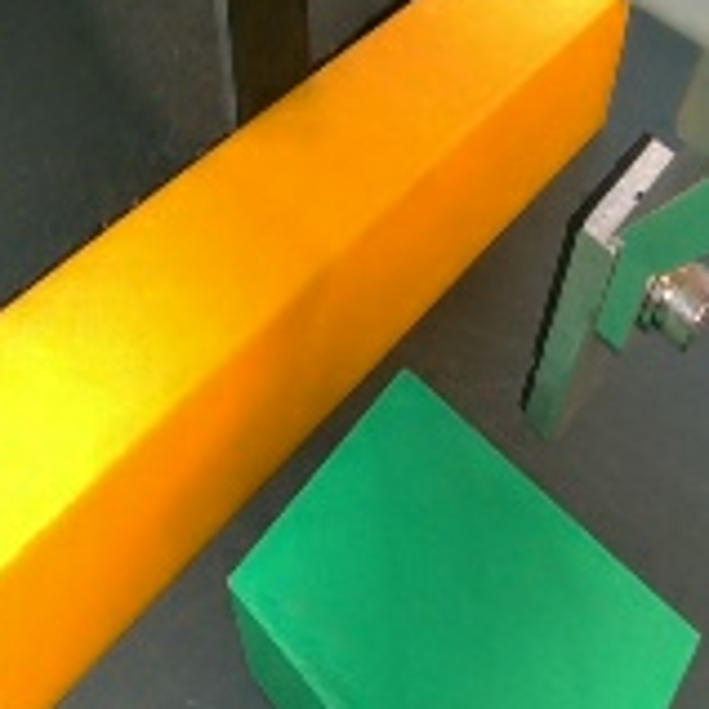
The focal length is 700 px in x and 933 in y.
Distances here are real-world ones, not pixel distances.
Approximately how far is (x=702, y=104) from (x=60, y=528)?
109 millimetres

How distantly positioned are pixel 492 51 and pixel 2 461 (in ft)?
0.424

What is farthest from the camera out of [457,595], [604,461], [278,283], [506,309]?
[506,309]

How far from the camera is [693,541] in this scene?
14.9 cm

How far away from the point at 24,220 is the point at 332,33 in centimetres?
10.5

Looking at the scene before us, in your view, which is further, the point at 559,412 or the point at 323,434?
the point at 323,434

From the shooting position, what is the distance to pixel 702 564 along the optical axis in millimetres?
146

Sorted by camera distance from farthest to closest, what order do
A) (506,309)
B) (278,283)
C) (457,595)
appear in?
1. (506,309)
2. (278,283)
3. (457,595)

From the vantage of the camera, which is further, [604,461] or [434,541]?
[604,461]

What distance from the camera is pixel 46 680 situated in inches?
4.96

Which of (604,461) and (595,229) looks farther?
(604,461)

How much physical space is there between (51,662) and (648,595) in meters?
0.104

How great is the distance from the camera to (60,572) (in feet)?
0.384

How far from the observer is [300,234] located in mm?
141

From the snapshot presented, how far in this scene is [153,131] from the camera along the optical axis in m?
0.190

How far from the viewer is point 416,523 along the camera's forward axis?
0.380 ft

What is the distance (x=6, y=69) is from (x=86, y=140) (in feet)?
0.071

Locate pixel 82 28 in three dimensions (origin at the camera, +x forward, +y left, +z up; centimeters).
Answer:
(18.0, 7.0, 6.3)

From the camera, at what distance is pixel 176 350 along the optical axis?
0.126 meters

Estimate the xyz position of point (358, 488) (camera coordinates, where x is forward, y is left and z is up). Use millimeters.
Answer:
(119, -1, -17)

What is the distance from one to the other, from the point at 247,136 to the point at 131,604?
7.8 cm

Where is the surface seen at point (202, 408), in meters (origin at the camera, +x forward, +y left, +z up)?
(0.128, 0.028, -0.007)

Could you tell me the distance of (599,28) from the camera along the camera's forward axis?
18.6 cm
